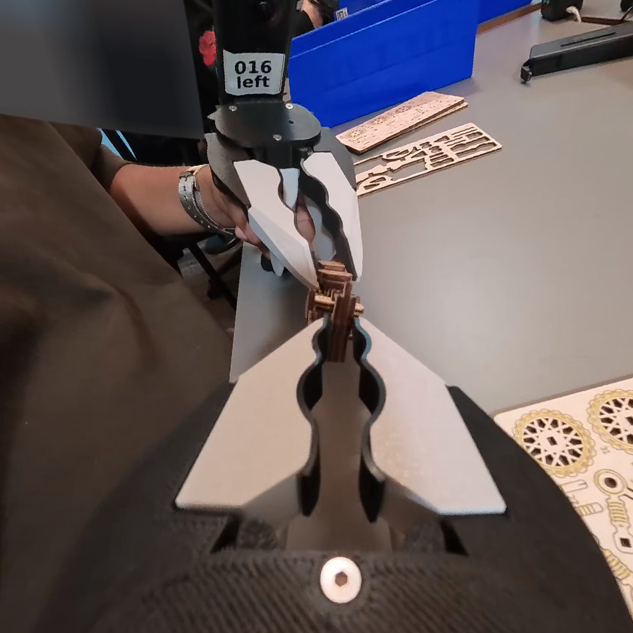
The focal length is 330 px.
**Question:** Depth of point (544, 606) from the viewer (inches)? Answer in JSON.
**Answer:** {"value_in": 1.6}

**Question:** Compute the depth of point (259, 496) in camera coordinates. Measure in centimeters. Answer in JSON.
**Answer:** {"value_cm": 6.3}

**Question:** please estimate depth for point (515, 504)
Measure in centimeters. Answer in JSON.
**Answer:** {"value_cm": 5.8}

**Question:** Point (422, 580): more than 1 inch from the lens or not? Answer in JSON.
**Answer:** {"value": true}

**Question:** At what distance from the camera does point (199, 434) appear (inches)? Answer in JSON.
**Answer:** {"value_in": 3.1}

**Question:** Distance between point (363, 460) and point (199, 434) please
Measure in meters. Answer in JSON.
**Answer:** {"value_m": 0.039}

